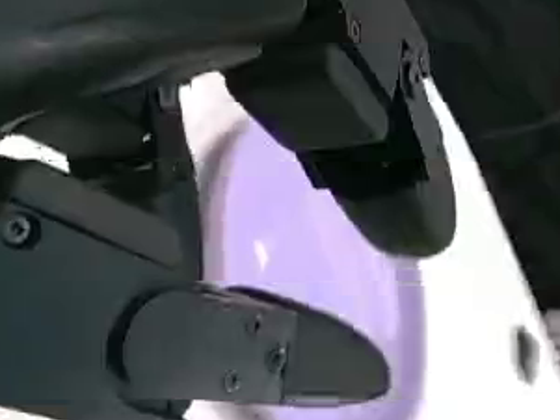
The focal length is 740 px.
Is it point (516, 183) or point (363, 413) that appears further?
point (516, 183)

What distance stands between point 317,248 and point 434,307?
166mm

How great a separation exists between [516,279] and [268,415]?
0.473 meters

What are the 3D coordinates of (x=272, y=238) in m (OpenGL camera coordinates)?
(-0.003, -0.015, -0.372)

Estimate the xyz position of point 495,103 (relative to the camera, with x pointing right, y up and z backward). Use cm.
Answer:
(24.8, 12.3, -83.3)

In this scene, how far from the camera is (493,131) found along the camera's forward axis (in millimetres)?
859

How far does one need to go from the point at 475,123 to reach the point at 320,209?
494mm

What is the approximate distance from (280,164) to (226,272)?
3.48 inches

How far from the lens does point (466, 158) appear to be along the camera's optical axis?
26.74 inches

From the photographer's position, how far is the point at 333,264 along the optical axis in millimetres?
418

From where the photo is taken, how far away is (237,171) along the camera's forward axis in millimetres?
350

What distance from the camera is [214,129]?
35.4cm

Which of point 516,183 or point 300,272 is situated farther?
point 516,183

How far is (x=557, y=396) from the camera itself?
770mm

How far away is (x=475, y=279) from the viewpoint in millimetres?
627

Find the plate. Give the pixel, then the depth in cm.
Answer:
[306,244], 39.9 cm

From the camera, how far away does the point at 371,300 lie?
441 millimetres
